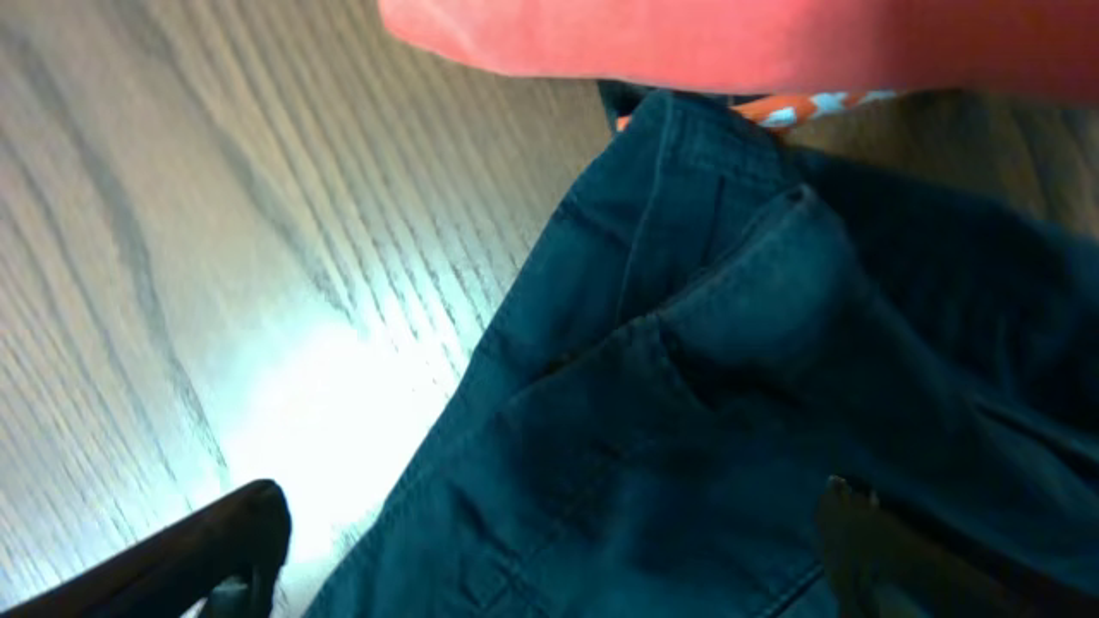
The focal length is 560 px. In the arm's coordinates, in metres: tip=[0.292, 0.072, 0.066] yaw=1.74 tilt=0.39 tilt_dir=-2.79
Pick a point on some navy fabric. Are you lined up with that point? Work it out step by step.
Navy fabric: at (723, 395)
Going straight down, the gripper lands at: (569, 403)
Error right in the picture: about 0.045 m
Error up in the picture: about 0.004 m
Picture right, in the arm's axes = (cos(yaw), sin(yaw)) = (cos(1.74), sin(1.74)) = (-0.168, 0.986)
Picture up, in the arm's axes = (-sin(yaw), cos(yaw)) = (-0.986, -0.168)
Move = error right * picture right + error up * picture up = 0.045 * (-0.168, 0.986) + 0.004 * (-0.986, -0.168) = (-0.012, 0.044) m
Target = tip + move = (0.292, 0.072) + (-0.012, 0.044) = (0.280, 0.116) m
Length of the move = sqrt((-0.012)^2 + 0.044^2) = 0.046 m
Lined up (within 0.02 m)? 0.046 >= 0.02, so no
